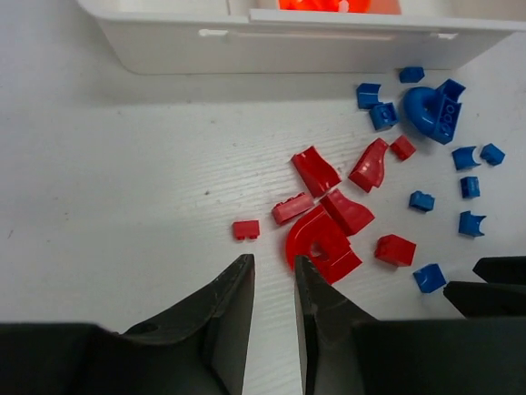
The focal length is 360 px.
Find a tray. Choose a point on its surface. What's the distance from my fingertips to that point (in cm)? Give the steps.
Where the fingertips would meet: at (278, 262), depth ≈ 14.9 cm
Tray: at (300, 50), depth ≈ 22.3 cm
Ahead = object depth - fingertip depth = 22.3 - 14.9 = 7.4 cm
Right of the fingertips ≈ 1.0 cm
Down from the fingertips ≈ -12.5 cm
Total distance = √(ahead² + right² + down²) = √(7.4² + 1.0² + (-12.5)²) = 14.6 cm
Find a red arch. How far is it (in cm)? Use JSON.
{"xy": [318, 246], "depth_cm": 22.8}
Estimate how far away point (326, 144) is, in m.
0.253
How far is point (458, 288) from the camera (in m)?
0.216
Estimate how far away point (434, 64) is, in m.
0.273
